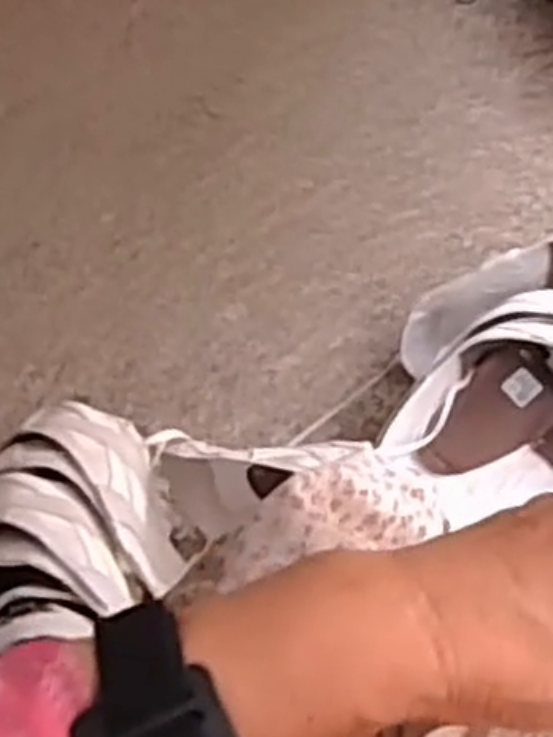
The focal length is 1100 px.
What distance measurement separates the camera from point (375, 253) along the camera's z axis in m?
1.114

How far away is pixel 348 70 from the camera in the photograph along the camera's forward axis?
127.6 cm

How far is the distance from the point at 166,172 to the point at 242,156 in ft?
0.279

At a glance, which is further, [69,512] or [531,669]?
[69,512]

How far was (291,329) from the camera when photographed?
1.069m

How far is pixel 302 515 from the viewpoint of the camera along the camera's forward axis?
17.83 inches

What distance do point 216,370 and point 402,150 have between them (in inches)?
13.14

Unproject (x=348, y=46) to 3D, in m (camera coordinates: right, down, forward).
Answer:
(0.086, -0.376, 1.304)

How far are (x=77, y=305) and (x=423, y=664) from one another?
34.58 inches

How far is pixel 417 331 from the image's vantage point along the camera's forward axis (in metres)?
0.997

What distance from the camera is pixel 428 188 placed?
115.5cm

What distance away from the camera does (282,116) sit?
1.245m

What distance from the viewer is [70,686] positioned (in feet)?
0.872

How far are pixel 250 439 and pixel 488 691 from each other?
72.5 centimetres

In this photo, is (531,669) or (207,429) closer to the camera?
(531,669)

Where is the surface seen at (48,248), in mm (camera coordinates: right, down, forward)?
(-235, -124, 1160)

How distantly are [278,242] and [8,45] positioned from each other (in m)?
0.494

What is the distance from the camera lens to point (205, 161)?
1.223m

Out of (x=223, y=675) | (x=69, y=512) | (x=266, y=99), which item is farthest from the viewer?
(x=266, y=99)

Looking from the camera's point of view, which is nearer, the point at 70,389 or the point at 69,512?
the point at 69,512

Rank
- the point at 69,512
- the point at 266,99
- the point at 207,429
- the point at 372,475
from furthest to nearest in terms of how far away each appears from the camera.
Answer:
the point at 266,99 → the point at 207,429 → the point at 69,512 → the point at 372,475

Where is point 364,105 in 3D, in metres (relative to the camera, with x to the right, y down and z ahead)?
(0.099, -0.292, 1.235)

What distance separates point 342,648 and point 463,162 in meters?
0.955
